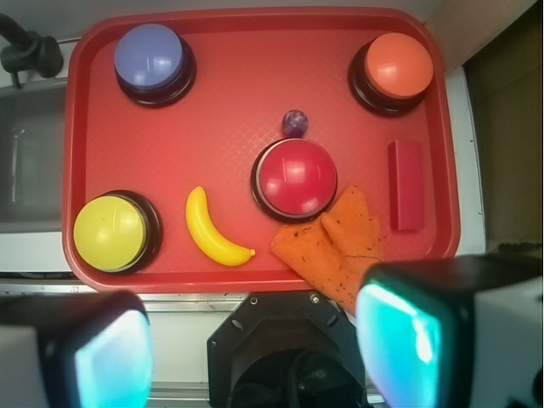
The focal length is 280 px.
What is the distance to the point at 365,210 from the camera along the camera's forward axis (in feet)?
0.908

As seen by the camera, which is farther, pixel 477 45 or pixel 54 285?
pixel 54 285

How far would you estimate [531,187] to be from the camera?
0.825 feet

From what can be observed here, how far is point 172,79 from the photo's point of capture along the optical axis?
0.910ft

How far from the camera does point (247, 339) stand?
0.249 metres

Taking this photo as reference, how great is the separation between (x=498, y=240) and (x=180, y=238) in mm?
345

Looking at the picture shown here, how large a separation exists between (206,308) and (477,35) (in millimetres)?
378

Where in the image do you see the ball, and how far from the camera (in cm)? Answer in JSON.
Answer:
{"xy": [293, 122], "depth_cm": 27.1}

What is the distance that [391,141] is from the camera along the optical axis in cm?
29.8

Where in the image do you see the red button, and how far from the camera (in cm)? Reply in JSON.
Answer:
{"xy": [297, 178], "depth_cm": 26.3}

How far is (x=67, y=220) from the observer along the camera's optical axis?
275mm

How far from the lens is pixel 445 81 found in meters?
0.313

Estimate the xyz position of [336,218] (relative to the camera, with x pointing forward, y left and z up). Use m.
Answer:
(0.268, -0.075, -0.010)

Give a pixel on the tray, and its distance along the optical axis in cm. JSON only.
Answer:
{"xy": [238, 102], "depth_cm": 29.8}

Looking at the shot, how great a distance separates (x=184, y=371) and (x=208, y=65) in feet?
1.062

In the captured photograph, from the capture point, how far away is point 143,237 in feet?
0.830

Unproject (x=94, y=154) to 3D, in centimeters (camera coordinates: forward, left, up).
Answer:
(29.2, 17.5, 5.8)

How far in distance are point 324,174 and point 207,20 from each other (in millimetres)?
212
